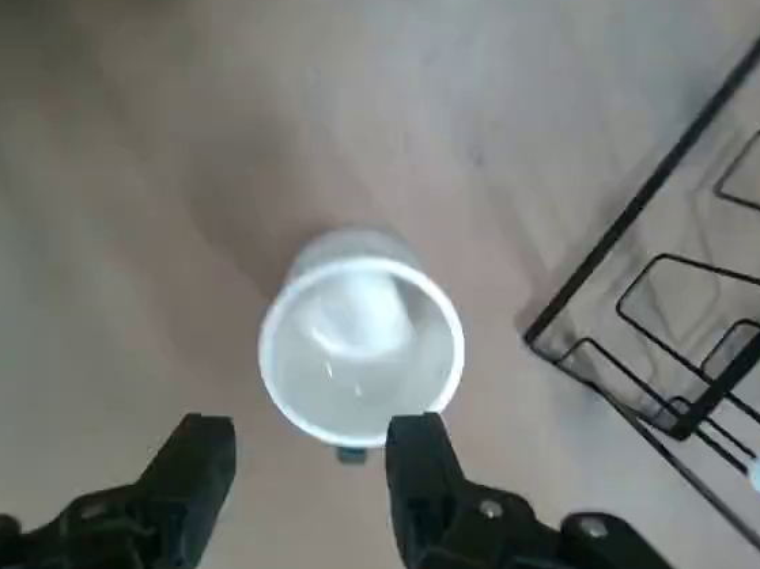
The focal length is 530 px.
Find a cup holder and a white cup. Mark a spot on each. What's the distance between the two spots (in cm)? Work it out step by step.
Cup holder: pixel (669, 330), depth ≈ 33.2 cm
White cup: pixel (359, 356), depth ≈ 32.2 cm
Offset in the image plane ≈ 19.8 cm
Depth offset = 33.2 - 32.2 = 1.0 cm
Straight-line distance = √(offset in the image plane² + depth offset²) = √(19.8² + 1.0²) = 19.8 cm
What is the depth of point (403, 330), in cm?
31.6
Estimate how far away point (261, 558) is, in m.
0.380
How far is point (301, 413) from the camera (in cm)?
25.2
